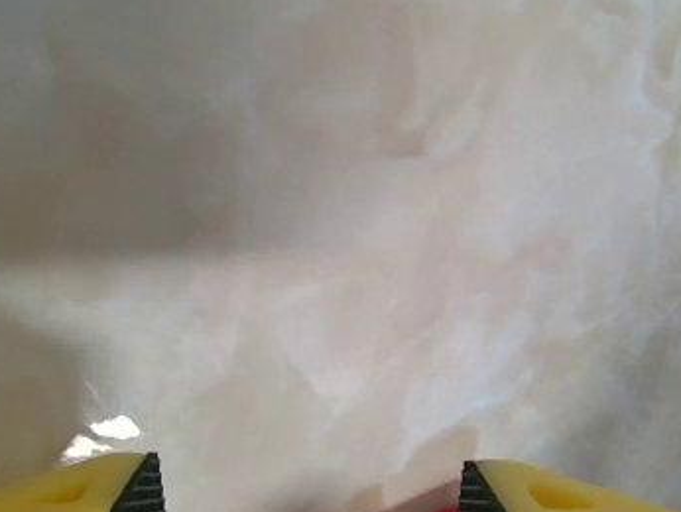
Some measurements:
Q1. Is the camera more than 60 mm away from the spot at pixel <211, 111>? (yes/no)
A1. Yes

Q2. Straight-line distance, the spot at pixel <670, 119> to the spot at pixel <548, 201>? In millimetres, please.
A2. 51 mm

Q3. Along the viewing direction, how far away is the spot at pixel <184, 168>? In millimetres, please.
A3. 94 mm

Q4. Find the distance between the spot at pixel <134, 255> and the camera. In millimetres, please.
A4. 93 mm

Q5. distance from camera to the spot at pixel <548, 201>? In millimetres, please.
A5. 159 mm

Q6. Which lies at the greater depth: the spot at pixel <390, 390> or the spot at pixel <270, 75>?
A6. The spot at pixel <390, 390>

